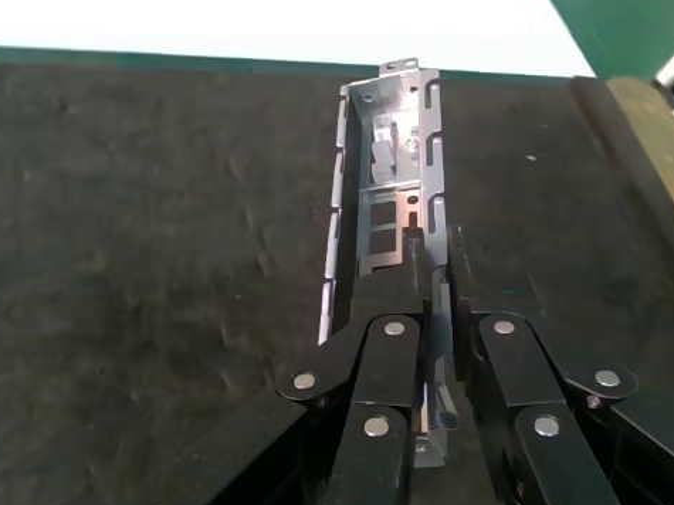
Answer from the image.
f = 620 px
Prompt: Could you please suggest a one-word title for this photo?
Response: Grasping

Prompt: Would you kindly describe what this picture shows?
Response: A black two-fingered gripper is positioned around one side of a long, silver metal frame with cut-out slots, lying on a dark surface with a bright white area behind it.

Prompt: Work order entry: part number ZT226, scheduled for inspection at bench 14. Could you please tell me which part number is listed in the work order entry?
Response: The part number listed is ZT226.

Prompt: Which sits closer to the camera, the point @ [54, 267] or the point at [437, 250], in this frame?
Response: the point at [437, 250]

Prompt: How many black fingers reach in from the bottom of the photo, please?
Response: Two fingers

